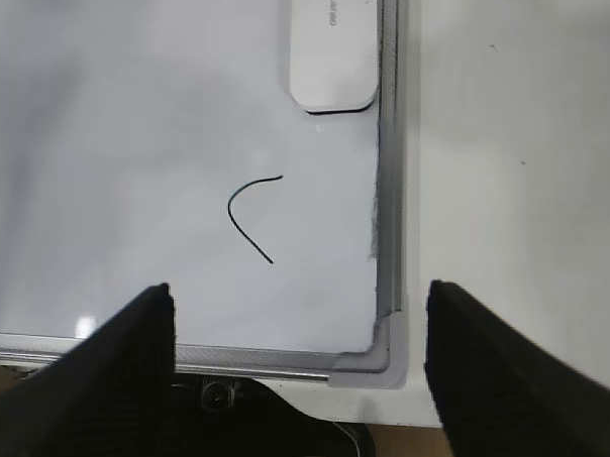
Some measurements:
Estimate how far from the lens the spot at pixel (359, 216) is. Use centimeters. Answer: 34 centimeters
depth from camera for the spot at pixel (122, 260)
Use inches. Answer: 14 inches
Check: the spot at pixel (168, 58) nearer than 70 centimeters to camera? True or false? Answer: true
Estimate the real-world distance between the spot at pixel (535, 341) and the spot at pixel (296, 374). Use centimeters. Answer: 15 centimeters
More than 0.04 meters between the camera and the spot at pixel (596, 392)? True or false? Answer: true
